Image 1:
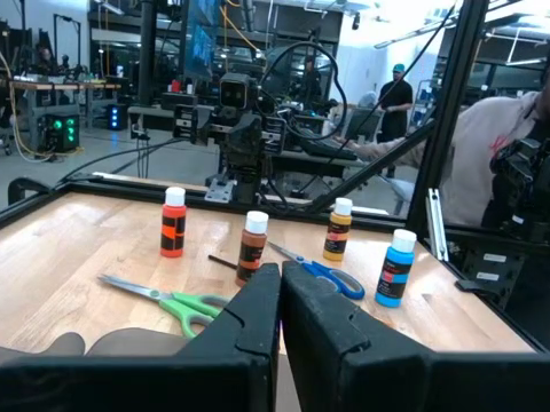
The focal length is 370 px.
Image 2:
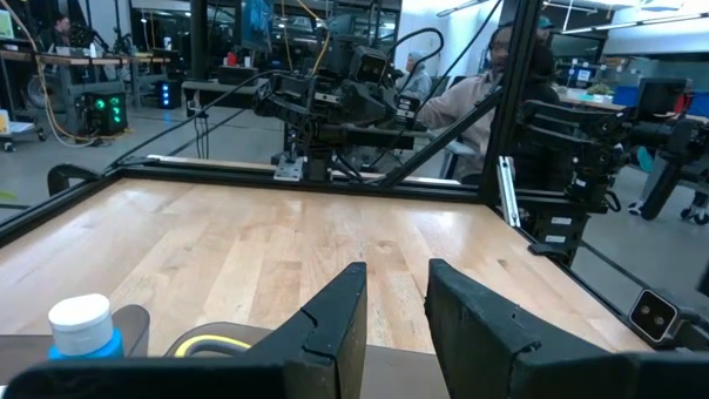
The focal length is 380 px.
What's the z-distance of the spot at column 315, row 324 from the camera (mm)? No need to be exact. 68
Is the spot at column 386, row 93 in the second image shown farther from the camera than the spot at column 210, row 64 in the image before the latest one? Nope.
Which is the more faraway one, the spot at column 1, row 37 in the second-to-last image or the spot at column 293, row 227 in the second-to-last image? spot at column 1, row 37 in the second-to-last image
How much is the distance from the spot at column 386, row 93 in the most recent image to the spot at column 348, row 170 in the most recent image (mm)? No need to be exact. 236
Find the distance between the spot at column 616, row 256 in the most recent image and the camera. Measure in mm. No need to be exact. 2665
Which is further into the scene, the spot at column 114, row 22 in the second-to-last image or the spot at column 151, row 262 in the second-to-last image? spot at column 114, row 22 in the second-to-last image
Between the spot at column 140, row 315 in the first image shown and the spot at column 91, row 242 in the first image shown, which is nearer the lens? spot at column 140, row 315 in the first image shown
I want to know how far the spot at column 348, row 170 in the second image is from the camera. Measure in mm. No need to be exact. 788
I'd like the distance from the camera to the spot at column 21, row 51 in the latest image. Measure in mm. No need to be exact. 3707
